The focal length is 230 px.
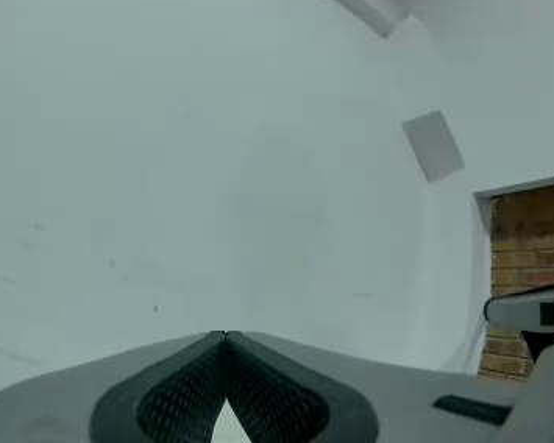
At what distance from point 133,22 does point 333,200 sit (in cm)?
55.7

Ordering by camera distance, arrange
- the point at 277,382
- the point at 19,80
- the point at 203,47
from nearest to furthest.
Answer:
1. the point at 277,382
2. the point at 19,80
3. the point at 203,47

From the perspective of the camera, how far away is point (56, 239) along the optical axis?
0.233 m

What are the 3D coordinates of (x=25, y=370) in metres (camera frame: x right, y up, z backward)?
(-0.335, -0.220, -0.178)

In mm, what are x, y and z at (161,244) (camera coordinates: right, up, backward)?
(-170, -35, -320)

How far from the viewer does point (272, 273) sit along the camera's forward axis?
0.423m

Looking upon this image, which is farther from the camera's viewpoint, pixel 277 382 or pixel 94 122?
pixel 94 122

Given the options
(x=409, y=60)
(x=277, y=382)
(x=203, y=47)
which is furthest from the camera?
(x=409, y=60)

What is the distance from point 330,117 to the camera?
0.566 metres

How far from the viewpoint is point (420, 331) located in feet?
2.344

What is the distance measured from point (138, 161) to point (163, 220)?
3.99 inches

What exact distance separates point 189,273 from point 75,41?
1.521ft

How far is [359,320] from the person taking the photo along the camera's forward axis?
546 millimetres

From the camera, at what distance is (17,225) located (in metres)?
0.201

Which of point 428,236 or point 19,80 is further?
point 428,236

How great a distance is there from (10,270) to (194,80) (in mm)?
438

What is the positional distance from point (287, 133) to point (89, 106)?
375 millimetres

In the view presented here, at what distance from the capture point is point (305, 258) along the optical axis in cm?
46.9

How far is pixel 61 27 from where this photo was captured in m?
0.236

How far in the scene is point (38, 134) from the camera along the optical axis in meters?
0.222

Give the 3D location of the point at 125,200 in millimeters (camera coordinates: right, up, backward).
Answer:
(-218, 31, -295)

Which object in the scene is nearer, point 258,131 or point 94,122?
point 94,122

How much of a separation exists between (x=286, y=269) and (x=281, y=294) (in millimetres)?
47
